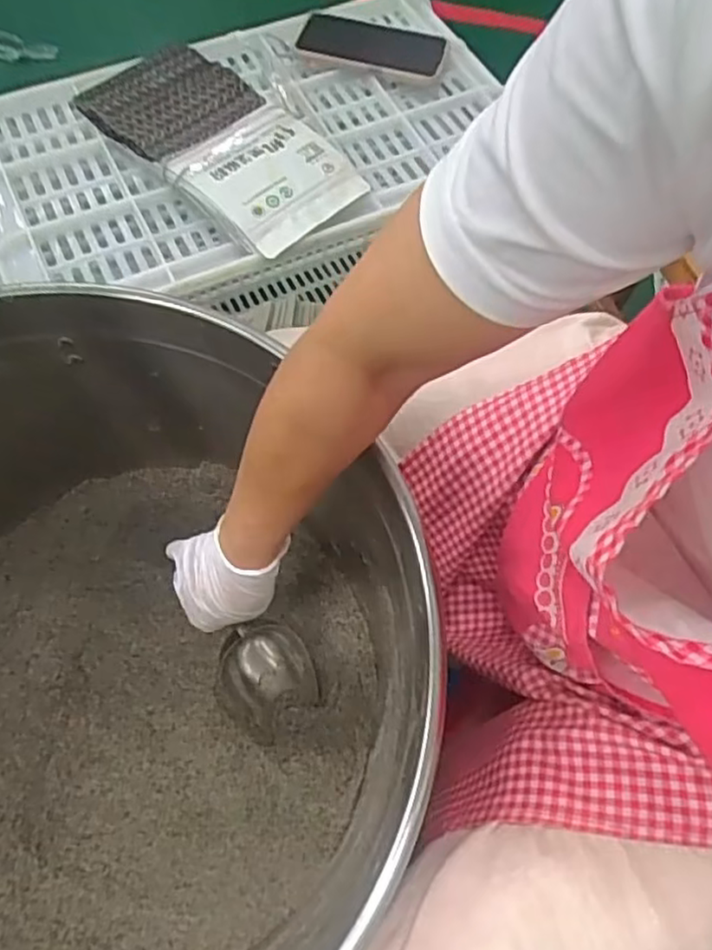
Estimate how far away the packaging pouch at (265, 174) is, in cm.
64.9
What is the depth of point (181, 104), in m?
0.689
